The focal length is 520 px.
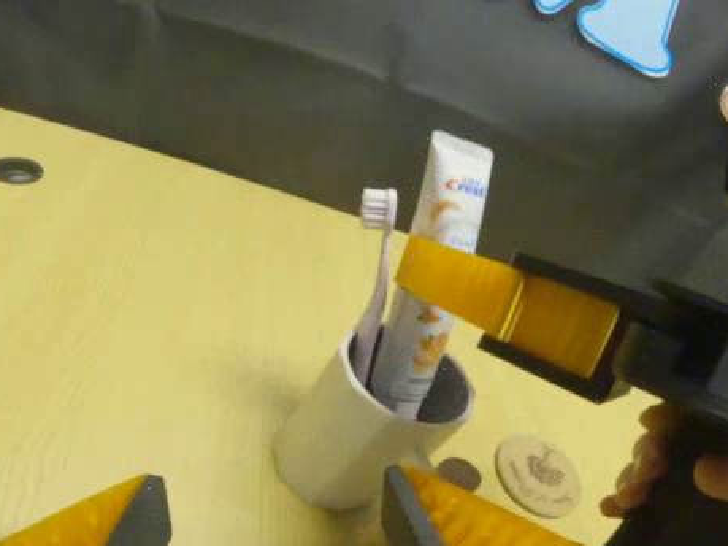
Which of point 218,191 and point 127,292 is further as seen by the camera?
point 218,191

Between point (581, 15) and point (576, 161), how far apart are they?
232 millimetres

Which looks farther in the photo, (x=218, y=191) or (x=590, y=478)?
(x=218, y=191)

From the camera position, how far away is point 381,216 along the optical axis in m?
0.262

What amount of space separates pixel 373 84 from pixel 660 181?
0.493 meters

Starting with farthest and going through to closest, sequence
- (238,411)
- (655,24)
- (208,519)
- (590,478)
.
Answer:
(655,24) > (590,478) > (238,411) > (208,519)

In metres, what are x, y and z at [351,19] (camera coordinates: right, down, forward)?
(-0.002, -0.333, 0.525)

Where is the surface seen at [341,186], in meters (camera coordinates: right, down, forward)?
(-0.027, -0.129, 0.658)

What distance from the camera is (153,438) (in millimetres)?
267

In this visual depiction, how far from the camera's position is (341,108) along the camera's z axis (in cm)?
59.3

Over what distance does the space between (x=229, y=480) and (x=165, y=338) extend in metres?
0.131

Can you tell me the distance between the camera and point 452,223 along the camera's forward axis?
0.714 ft

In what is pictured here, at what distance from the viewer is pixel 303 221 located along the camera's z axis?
0.609m

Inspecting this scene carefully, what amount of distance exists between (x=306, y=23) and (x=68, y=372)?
49.0cm

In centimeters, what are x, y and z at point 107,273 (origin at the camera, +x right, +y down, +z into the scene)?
(-20.5, 0.2, 37.0)

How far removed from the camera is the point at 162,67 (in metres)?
0.533

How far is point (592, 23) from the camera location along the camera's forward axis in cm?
54.3

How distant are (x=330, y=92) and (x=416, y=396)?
45.9cm

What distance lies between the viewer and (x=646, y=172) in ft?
2.270

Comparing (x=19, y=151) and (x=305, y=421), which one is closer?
(x=305, y=421)

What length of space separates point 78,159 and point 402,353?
469mm

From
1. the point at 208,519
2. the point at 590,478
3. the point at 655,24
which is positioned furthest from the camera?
the point at 655,24

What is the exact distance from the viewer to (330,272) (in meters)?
0.531
